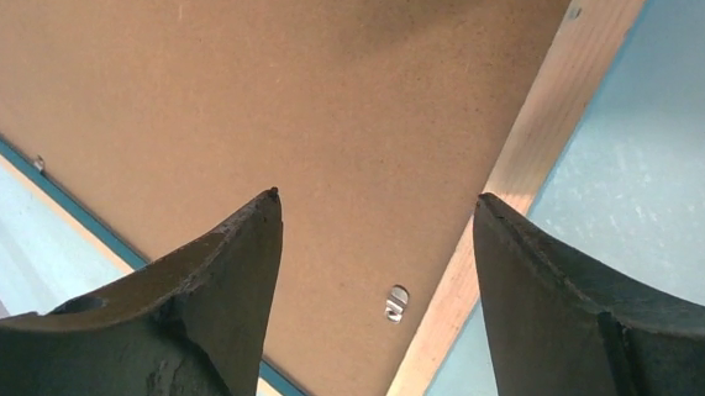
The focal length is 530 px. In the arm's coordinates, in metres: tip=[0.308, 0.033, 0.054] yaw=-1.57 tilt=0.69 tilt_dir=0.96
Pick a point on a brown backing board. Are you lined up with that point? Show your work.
Brown backing board: at (233, 21)
Spot straight below the gripper: (441, 146)
Offset right in the image ≈ -0.092 m
Offset up in the image ≈ 0.026 m
Image right, in the arm's axes = (cos(yaw), sin(yaw)) = (cos(-1.57), sin(-1.57)) = (0.001, -1.000)
Image up, in the arm's axes = (-sin(yaw), cos(yaw)) = (1.000, 0.001)
Move = offset right * image right + offset up * image up = -0.092 * (0.001, -1.000) + 0.026 * (1.000, 0.001) = (0.026, 0.092) m
Target = tip + move = (0.308, 0.033) + (0.026, 0.092) = (0.334, 0.125) m
Length of the move = sqrt(0.026^2 + 0.092^2) = 0.096 m
Lined up (within 0.02 m)? 0.096 >= 0.02, so no
